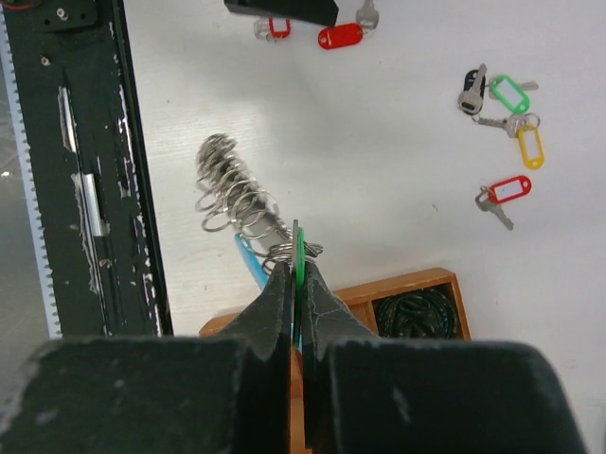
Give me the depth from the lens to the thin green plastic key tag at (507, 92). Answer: 15.5 in.
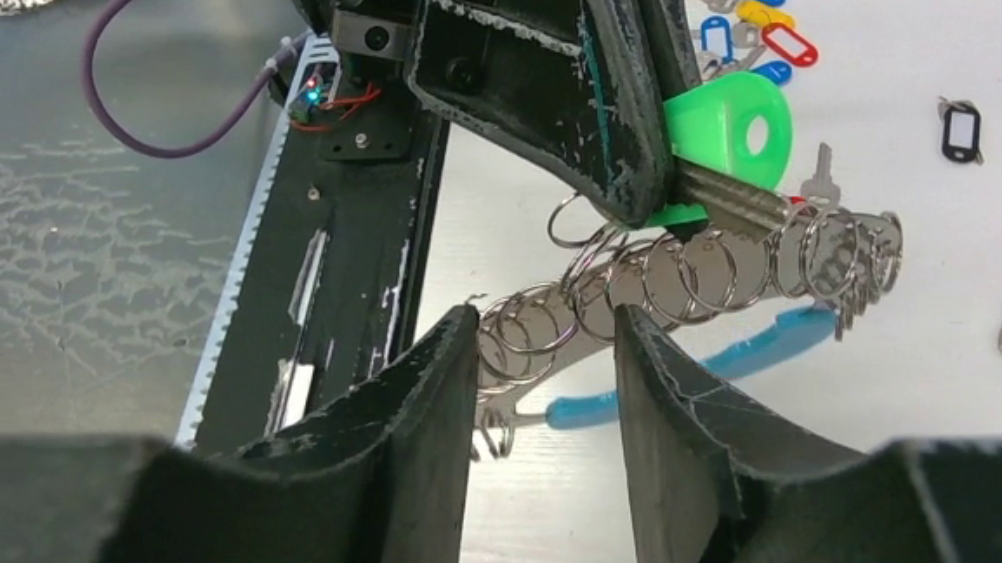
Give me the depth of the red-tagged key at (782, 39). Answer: 20.1 in.
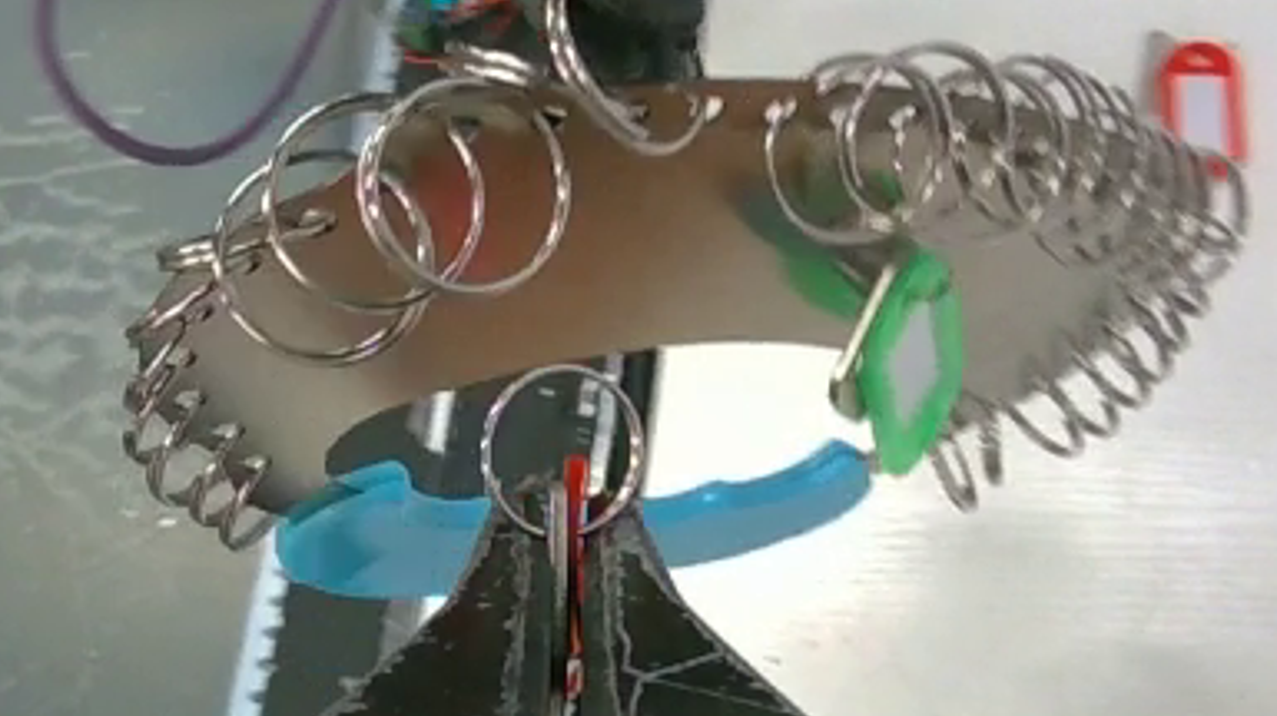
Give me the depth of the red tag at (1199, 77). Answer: 15.5 in.
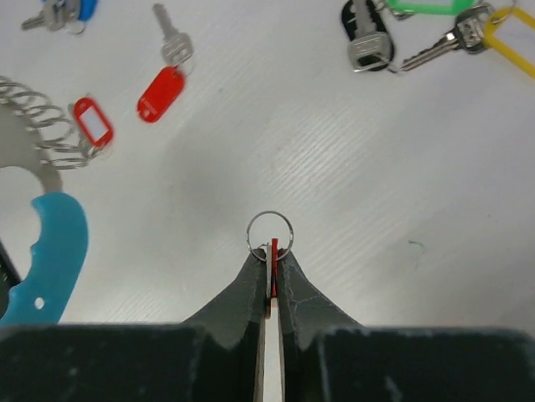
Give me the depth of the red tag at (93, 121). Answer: 12.3 in.
